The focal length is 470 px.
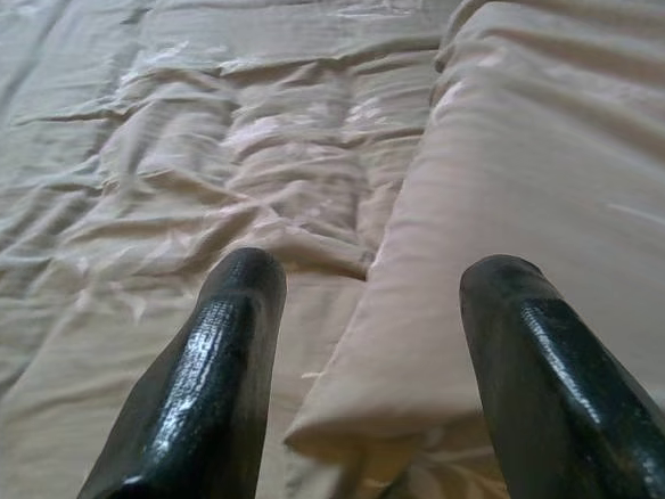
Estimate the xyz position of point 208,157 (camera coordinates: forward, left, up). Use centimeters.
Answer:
(49.3, 13.1, 9.7)

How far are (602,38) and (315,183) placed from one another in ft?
0.915

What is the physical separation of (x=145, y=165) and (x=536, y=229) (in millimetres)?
393

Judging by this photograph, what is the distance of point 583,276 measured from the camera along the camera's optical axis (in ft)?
0.756

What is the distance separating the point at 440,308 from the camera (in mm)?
224

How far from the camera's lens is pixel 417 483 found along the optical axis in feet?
0.765

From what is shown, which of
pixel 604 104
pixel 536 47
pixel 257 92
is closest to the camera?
pixel 604 104

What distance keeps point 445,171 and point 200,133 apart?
1.032ft

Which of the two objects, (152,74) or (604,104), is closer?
(604,104)

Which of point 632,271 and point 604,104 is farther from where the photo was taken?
point 604,104

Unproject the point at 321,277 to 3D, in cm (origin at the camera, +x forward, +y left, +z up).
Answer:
(38.8, 0.9, -2.4)

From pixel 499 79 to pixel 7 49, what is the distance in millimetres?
676

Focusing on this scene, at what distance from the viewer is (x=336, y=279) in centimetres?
38.5

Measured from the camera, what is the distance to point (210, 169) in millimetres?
480

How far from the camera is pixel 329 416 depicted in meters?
0.215

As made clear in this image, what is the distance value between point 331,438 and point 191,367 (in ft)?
0.576

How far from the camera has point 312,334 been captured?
0.351m

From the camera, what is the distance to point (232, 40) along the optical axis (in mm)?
640

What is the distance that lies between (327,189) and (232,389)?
0.405 metres

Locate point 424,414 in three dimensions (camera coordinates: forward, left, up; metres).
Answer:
(0.201, -0.040, -0.072)

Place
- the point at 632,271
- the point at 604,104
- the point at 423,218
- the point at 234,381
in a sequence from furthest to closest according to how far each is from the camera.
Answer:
the point at 604,104, the point at 423,218, the point at 632,271, the point at 234,381

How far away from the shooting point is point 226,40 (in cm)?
64.1

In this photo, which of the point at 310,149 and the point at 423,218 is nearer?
the point at 423,218
